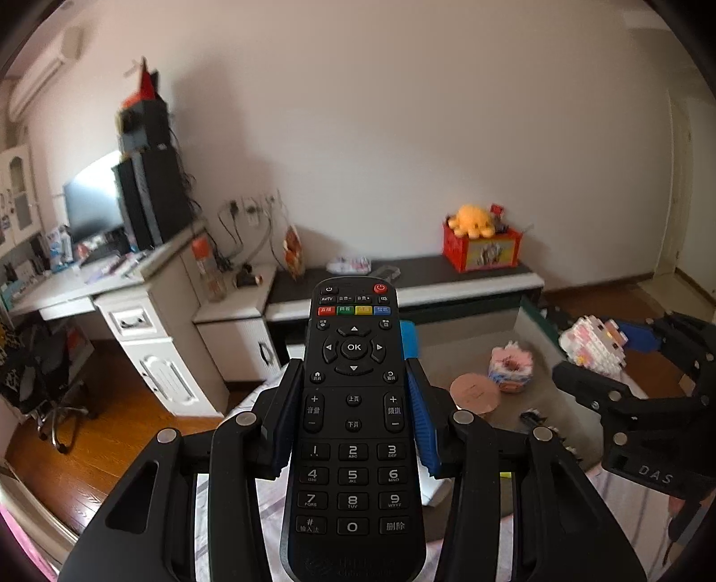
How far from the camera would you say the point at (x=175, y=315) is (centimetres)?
Approximately 81.9 centimetres.

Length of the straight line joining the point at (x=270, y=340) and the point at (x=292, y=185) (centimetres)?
About 63.7 centimetres, straight-line.

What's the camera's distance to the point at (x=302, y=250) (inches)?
About 48.4 inches from the camera.

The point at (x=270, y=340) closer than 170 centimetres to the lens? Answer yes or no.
yes

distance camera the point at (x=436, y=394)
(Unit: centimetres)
9.0 centimetres, roughly.

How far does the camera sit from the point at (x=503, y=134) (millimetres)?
I'd say 996 millimetres.

